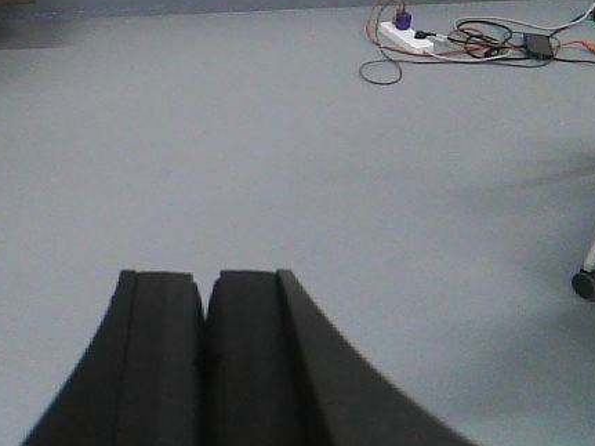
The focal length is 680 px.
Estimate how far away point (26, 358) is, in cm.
122.7
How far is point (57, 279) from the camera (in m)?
1.387
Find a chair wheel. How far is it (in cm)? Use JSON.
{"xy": [590, 282], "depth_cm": 135.4}
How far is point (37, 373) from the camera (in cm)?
119.9
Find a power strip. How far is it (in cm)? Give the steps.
Pixel: (396, 37)
Endpoints: (379, 29), (433, 50)
Apparent size = √((433 − 379)² + (50 − 29)²) = 58 px
Real size ≈ 20.0 cm
Depth = focal length × real size / apparent size = 680 × 20.0 / 58 = 234.5 cm
